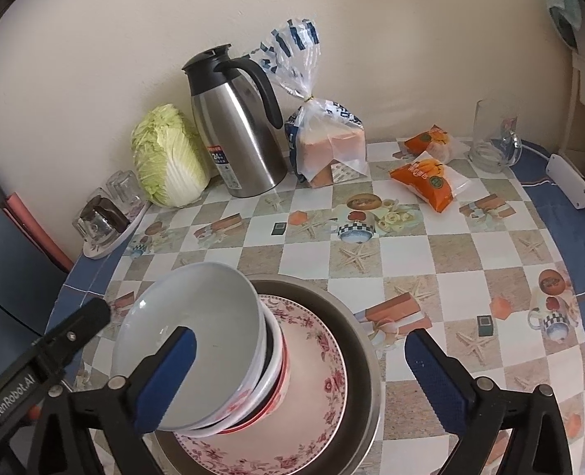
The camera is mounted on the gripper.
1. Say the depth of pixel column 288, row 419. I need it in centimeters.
18 centimeters.
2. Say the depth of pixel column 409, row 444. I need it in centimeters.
16 centimeters.
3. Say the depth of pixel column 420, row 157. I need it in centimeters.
36 centimeters.
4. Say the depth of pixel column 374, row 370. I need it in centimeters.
17 centimeters.
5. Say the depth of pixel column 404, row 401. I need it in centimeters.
19 centimeters.
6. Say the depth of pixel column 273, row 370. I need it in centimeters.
13 centimeters.
